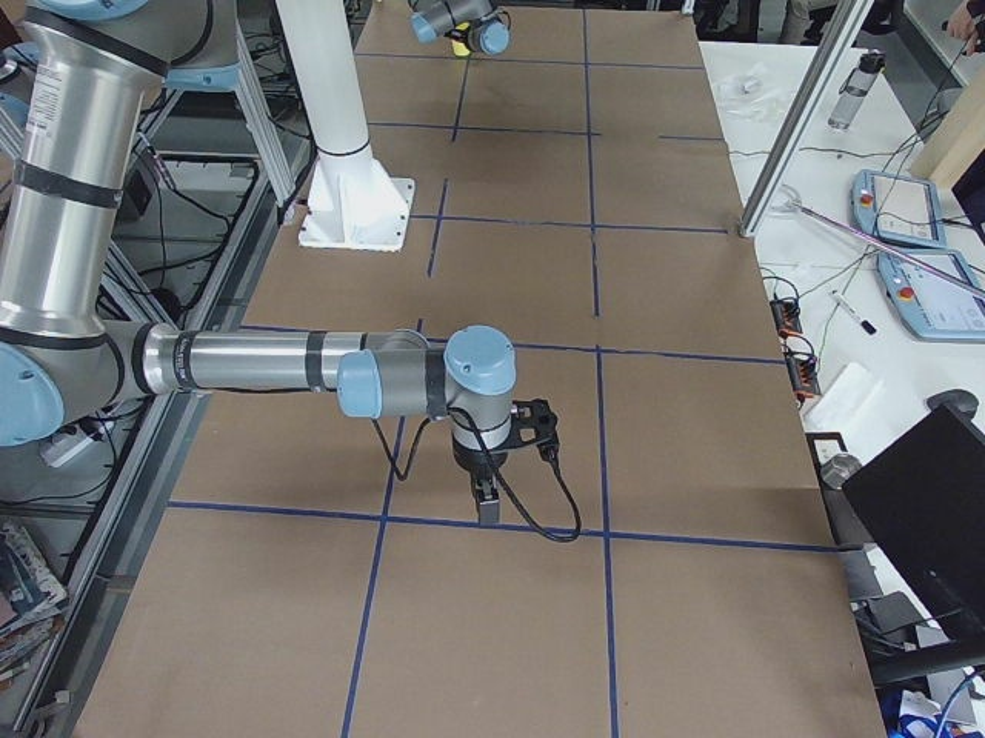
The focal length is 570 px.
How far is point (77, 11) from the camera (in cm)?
49.1
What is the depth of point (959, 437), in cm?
75.3
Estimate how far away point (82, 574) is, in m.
1.672
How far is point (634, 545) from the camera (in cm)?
99.8
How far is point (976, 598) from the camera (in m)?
0.790
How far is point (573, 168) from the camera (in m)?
1.612
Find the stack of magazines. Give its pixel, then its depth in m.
(34, 598), 1.527 m
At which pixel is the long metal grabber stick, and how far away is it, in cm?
(790, 199), 168.9 cm
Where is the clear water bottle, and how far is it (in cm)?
(859, 80), 180.8 cm
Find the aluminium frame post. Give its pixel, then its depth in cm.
(838, 49), 104.5 cm
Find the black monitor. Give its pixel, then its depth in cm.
(921, 497), 82.6 cm
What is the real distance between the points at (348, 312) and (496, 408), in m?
0.757
